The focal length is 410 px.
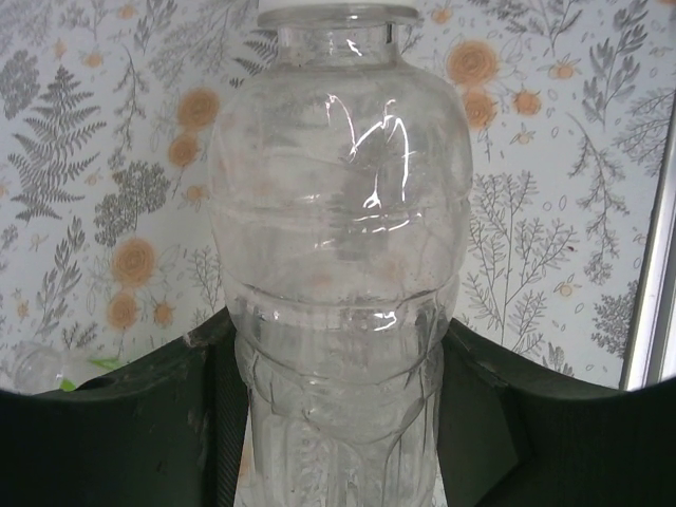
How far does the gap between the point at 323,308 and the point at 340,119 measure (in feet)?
0.119

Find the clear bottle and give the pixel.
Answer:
(343,264)

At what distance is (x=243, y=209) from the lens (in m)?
0.083

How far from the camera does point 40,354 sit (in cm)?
35.0

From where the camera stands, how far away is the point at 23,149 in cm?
39.4

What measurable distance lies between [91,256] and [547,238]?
1.223ft

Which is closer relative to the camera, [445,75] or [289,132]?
[289,132]

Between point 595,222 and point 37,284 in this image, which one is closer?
point 595,222

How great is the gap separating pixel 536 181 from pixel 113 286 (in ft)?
1.153

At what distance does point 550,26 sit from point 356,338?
1.175 feet

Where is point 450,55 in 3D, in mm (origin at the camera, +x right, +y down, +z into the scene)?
(96, -164, 338)

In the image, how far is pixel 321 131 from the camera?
0.076 metres

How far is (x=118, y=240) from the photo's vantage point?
0.358m

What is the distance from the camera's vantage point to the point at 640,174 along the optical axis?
29.6 centimetres

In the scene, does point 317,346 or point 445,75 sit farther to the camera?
point 445,75

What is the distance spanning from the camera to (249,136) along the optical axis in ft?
0.267

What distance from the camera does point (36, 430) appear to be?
47mm

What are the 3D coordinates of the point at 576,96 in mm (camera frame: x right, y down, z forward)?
(186, -121, 314)
